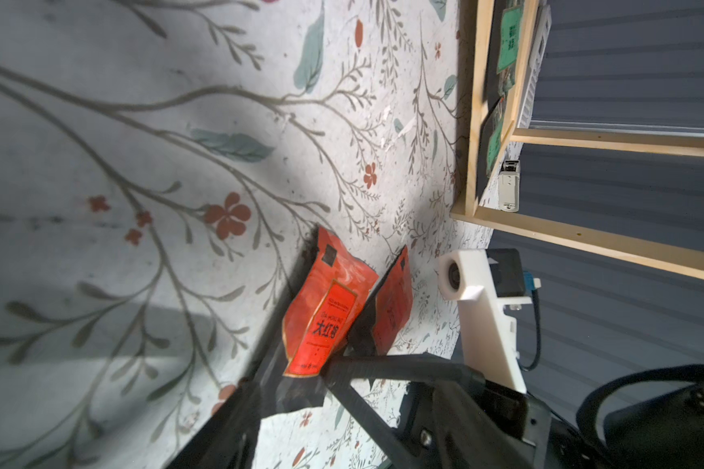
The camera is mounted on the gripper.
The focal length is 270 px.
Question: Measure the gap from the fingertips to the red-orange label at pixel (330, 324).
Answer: 5 centimeters in a straight line.

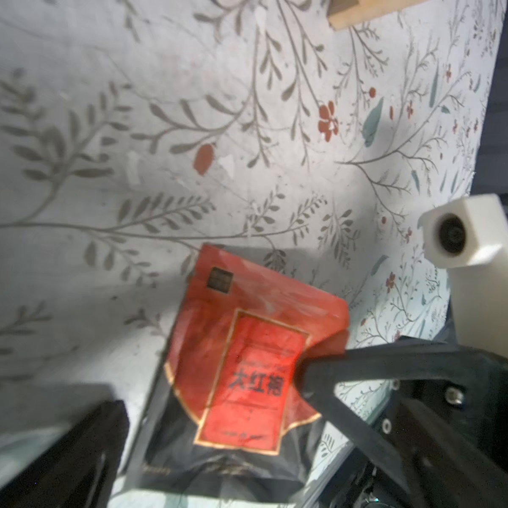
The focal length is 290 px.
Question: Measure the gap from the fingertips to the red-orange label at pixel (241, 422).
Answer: 4 centimeters in a straight line.

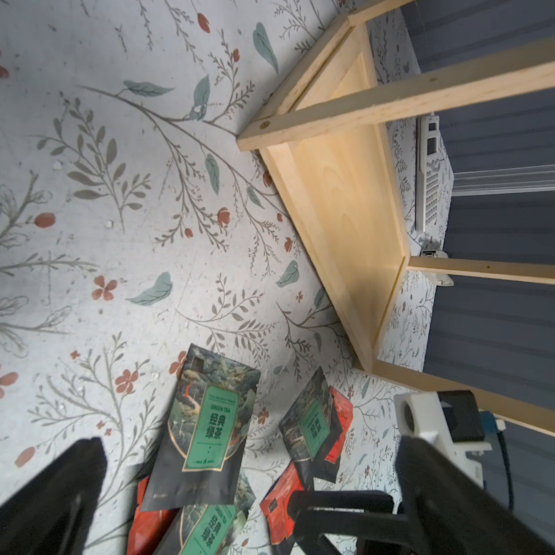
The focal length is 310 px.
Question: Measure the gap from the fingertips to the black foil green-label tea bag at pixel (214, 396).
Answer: 12 centimeters in a straight line.

